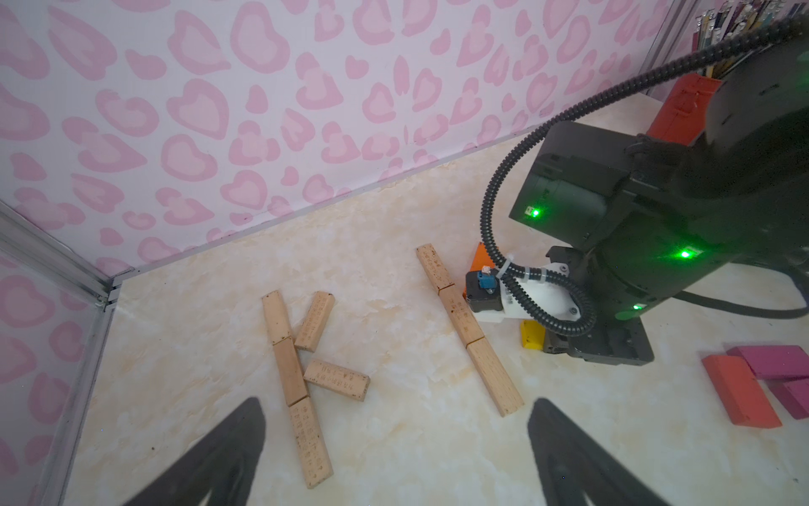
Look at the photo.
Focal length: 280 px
Going sideways from the left border of the picture to the yellow block at pixel (535,345), would the path cross the wooden block at pixel (346,382)'s horizontal position?
[A] no [B] yes
[B] yes

To blur out the red block at pixel (731,382) for privacy, which half of the image should I blur, right or left?
[A] left [B] right
[B] right

Suppose you trimmed away the right half of the picture. Would most of the yellow block at pixel (535,345) remain?
[A] yes [B] no
[B] no

